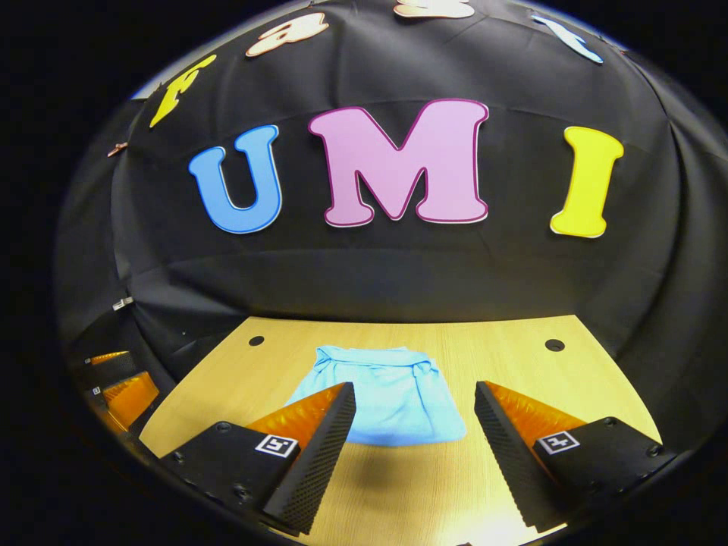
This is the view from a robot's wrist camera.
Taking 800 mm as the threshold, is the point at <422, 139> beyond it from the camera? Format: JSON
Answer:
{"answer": false}
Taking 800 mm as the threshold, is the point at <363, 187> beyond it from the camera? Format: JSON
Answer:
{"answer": false}
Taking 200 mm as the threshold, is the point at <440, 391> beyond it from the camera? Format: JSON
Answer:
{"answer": true}
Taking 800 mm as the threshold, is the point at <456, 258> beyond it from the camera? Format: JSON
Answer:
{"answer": false}
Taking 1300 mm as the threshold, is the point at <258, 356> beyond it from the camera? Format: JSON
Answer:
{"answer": false}
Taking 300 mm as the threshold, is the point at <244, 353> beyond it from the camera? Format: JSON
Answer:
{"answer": true}
